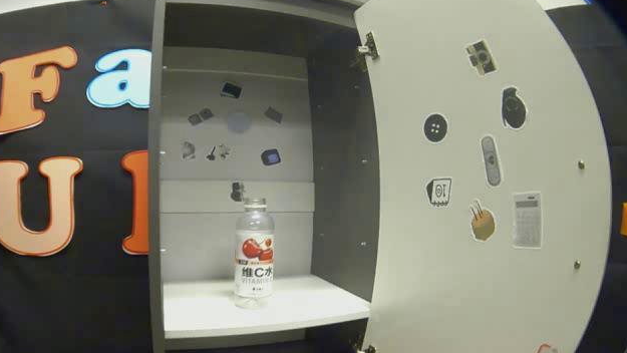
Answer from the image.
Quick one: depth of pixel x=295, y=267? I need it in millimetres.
758 mm

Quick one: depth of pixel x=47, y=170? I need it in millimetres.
655 mm

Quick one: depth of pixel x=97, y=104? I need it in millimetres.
752 mm

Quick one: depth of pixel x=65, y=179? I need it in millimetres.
677 mm

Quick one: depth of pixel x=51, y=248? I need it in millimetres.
638 mm

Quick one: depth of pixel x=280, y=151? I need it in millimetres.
769 mm

